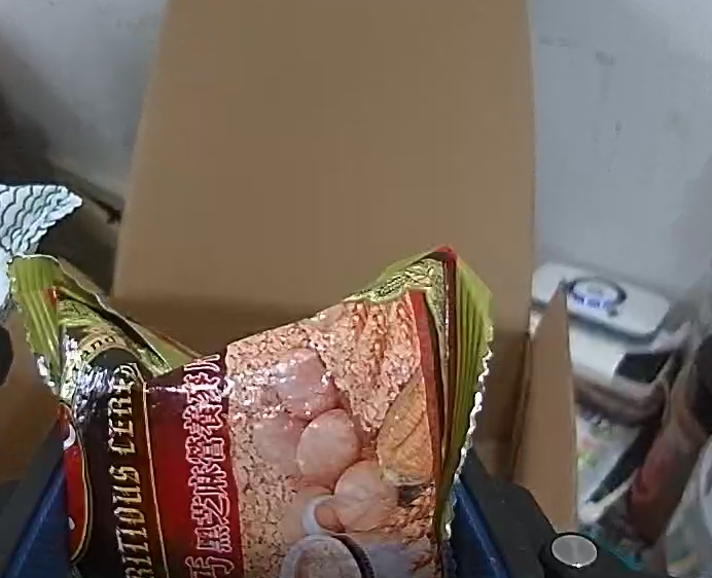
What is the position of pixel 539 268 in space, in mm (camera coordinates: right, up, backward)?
(124, 12, -415)

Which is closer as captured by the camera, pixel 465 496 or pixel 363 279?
pixel 465 496

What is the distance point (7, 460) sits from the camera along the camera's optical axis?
0.261m

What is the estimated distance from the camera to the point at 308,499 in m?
0.088

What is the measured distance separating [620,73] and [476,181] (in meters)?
0.124

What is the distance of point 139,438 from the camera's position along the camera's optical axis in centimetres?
9.0

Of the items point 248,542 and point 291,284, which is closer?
point 248,542

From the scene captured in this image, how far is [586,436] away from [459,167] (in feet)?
0.573

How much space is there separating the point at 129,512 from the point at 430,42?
29.1 centimetres

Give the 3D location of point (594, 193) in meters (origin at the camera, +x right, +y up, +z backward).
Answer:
(0.155, 0.059, -0.388)

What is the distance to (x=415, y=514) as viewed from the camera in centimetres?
8.7

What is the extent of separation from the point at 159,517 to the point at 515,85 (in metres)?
0.279

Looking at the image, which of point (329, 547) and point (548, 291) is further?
point (548, 291)

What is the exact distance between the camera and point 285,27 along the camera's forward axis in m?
0.339

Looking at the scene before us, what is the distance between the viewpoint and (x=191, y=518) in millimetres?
88

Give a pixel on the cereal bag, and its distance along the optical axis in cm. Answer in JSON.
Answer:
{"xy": [262, 469], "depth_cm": 8.9}

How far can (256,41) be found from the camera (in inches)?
13.48

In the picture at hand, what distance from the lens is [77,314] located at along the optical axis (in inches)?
3.95
